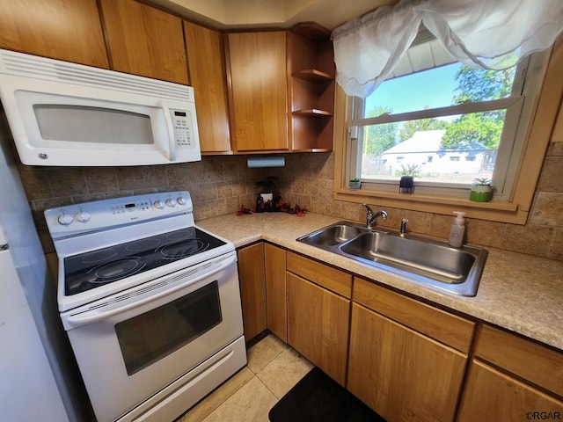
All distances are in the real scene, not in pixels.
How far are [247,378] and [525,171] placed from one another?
1855 millimetres

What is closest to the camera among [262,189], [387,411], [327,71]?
[387,411]

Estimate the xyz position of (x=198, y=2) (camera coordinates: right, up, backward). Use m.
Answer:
(-0.44, 1.11, -1.18)

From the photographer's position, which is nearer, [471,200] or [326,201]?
[471,200]

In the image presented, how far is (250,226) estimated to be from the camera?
1574mm

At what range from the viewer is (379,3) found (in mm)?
1148

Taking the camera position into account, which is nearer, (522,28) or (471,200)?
(522,28)

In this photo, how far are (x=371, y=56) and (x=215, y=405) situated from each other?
7.14 ft

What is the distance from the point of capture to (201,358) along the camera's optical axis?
1.21 m

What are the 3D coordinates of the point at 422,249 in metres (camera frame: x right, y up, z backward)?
(0.81, -0.22, -1.28)

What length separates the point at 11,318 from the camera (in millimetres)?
632

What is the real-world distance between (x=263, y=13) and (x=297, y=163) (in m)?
0.99

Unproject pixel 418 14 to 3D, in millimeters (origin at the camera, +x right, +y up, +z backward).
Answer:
(647, 930, -1050)

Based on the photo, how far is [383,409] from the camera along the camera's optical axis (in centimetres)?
107

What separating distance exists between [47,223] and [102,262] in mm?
358

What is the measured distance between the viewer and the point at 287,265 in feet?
4.48

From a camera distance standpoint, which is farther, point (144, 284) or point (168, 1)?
point (168, 1)

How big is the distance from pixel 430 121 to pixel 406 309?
3.46 ft

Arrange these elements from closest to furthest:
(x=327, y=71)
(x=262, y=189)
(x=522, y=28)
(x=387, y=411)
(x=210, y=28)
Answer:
(x=522, y=28) < (x=387, y=411) < (x=210, y=28) < (x=327, y=71) < (x=262, y=189)

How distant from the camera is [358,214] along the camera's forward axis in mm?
1602

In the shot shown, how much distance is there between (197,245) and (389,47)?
151cm

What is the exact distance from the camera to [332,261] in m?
1.09

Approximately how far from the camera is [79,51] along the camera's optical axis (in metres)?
0.94
